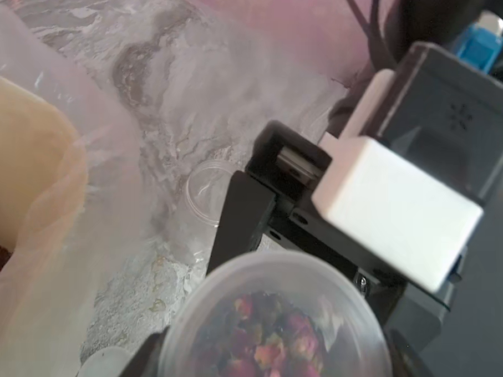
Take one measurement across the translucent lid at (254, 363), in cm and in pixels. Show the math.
Physical size ~ 5.1 cm
Opposite edges: (160, 363), (389, 363)
Apparent size = 389 - 160 = 229 px
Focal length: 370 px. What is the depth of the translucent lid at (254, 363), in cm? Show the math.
Depth = focal length * physical size / apparent size = 370 * 5.1 / 229 = 8.2 cm
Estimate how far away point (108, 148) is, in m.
0.18
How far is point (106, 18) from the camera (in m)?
0.57
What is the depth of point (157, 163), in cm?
48.4
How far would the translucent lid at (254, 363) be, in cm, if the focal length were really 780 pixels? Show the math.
Depth = focal length * physical size / apparent size = 780 * 5.1 / 229 = 17.4 cm
